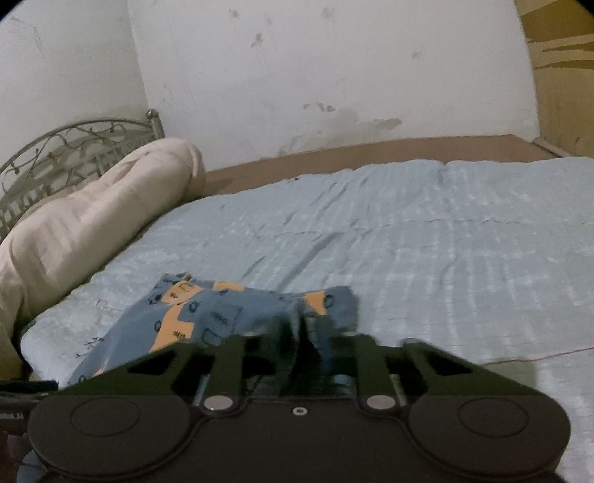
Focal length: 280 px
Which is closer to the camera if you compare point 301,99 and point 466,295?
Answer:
Point 466,295
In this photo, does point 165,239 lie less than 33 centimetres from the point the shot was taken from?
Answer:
No
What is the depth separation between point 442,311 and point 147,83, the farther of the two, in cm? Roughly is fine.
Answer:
130 centimetres
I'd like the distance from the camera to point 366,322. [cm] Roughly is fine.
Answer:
20 centimetres
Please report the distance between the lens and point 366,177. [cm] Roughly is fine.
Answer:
51 centimetres
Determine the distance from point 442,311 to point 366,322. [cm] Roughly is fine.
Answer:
6 centimetres
